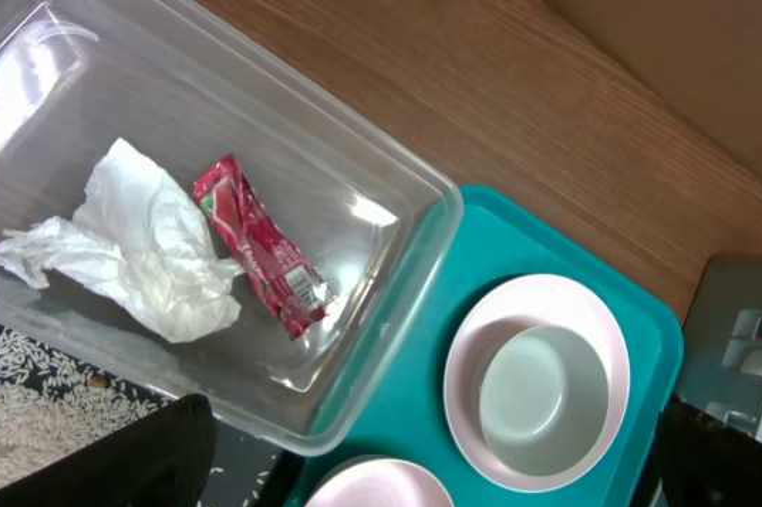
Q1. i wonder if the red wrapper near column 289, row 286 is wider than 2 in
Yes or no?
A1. No

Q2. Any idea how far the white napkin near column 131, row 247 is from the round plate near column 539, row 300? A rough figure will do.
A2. Best guess: 12 in.

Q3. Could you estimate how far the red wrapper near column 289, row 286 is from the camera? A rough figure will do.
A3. 13 in, roughly.

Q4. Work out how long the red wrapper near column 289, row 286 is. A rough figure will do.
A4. Roughly 5 in at its longest.

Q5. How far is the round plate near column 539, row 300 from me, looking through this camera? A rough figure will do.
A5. About 16 in.

